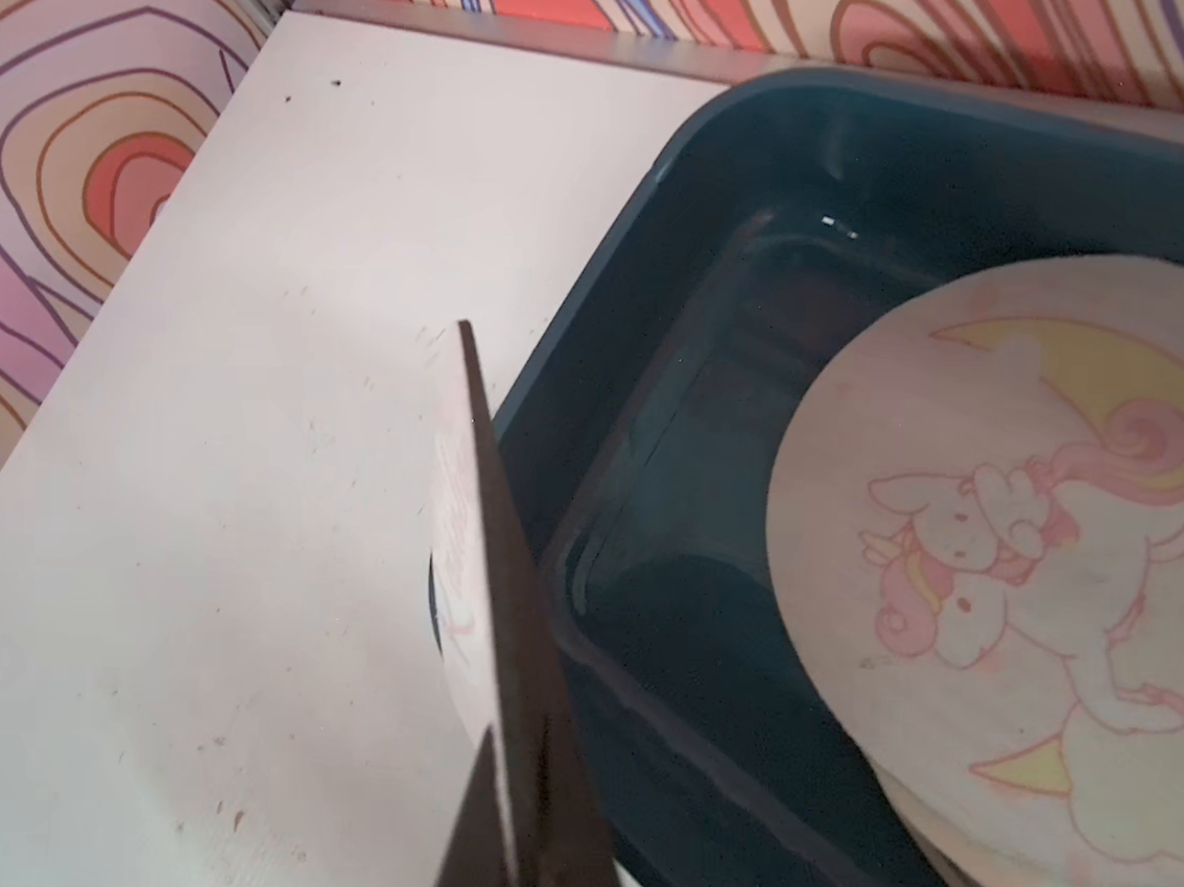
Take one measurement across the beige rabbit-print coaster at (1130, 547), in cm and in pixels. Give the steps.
True size ≈ 17.4 cm
Edges: (1081, 882), (1171, 266)
Size in the image = √((1171 − 1081)² + (882 − 266)²) = 623 px
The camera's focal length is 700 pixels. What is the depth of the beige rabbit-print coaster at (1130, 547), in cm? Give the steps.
Depth = focal length × true size / size in the image = 700 × 17.4 / 623 = 19.6 cm
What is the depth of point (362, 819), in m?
0.297
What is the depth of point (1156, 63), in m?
0.279
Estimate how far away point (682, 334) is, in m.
0.316
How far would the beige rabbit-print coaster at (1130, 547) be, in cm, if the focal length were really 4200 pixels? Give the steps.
Depth = focal length × true size / size in the image = 4200 × 17.4 / 623 = 117.3 cm
